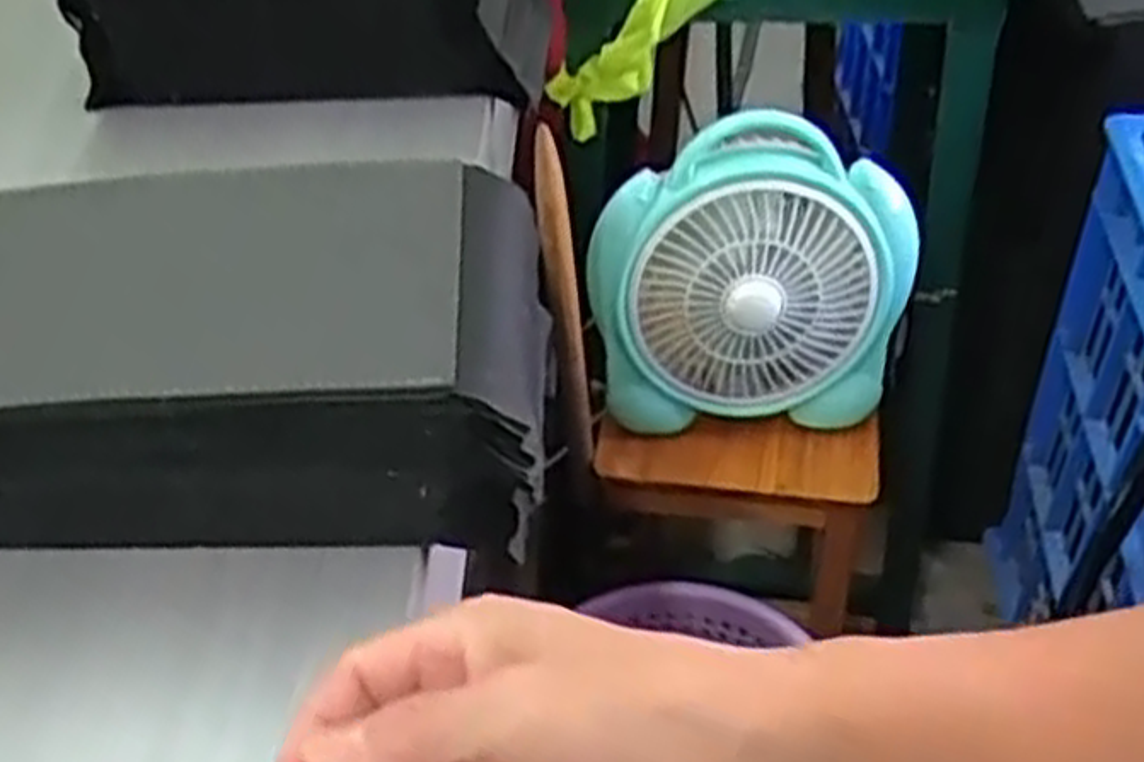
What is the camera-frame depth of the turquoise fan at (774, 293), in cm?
95.8
